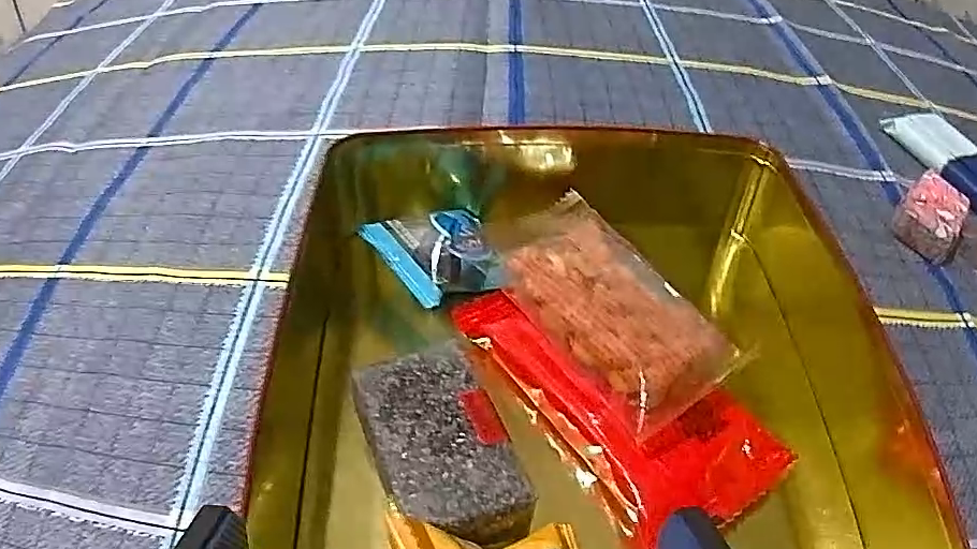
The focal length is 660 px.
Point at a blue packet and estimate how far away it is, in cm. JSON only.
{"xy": [443, 254], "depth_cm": 23.2}
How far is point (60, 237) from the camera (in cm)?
28.6
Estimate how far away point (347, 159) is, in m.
0.235
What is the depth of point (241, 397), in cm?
22.3
